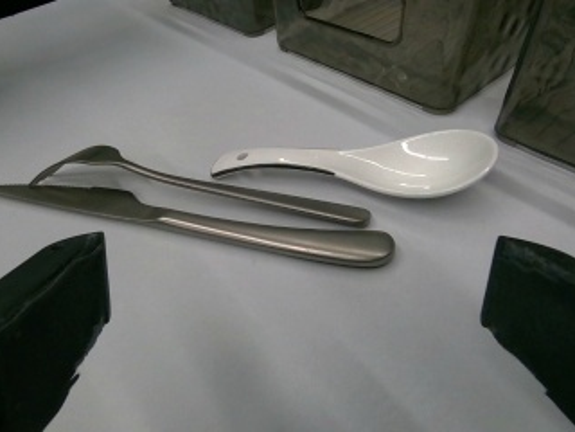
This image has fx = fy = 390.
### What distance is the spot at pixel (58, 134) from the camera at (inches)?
Maybe 10 in.

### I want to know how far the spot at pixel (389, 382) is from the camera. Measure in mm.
Somewhere near 132 mm.

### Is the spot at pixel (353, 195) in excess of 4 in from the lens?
Yes.

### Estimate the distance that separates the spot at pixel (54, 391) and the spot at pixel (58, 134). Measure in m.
Around 0.25 m, point to point.

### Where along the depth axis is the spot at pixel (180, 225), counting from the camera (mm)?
181 mm, roughly.

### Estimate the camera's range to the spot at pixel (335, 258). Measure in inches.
Close to 6 in.

